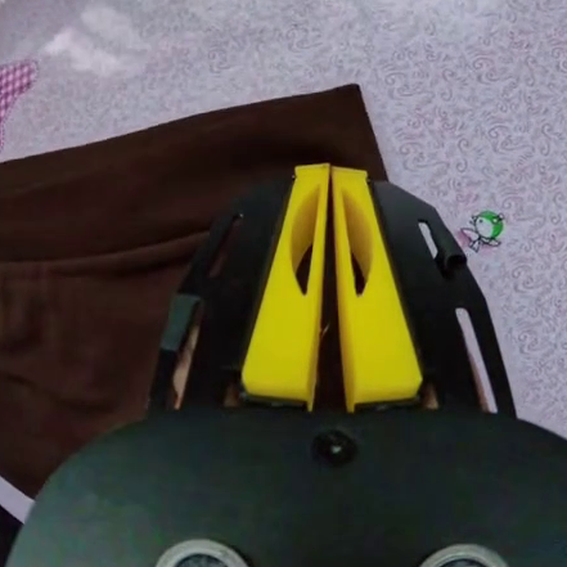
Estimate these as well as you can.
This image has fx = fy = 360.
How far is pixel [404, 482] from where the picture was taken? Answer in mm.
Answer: Looks like 50 mm.
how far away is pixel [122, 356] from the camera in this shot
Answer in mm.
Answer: 251 mm.
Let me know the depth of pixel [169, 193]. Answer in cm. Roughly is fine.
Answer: Maybe 21 cm.
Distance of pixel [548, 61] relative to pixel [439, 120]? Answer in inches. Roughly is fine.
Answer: That's roughly 3 in.
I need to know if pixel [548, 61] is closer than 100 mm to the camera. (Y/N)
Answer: N.
